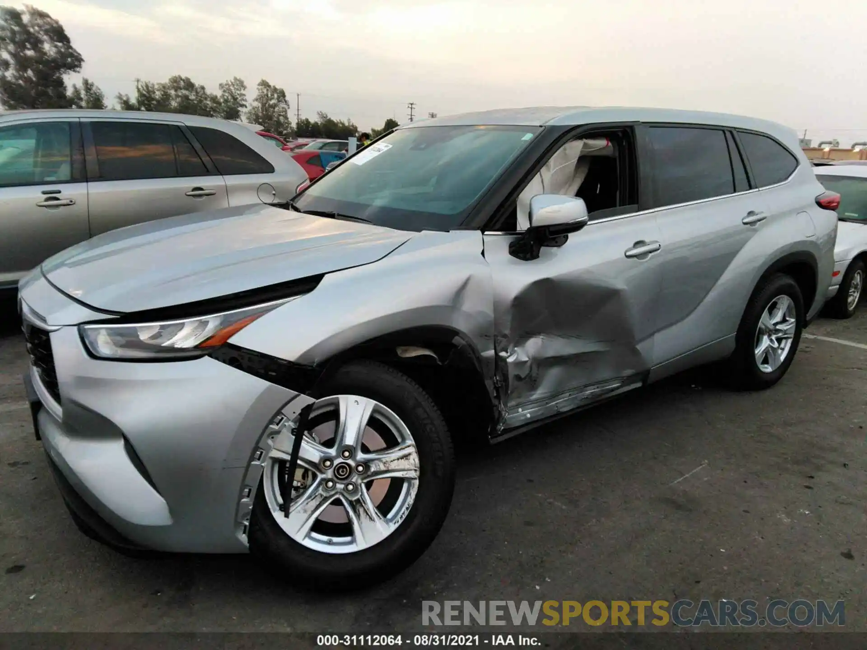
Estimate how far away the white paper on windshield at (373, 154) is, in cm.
375.6
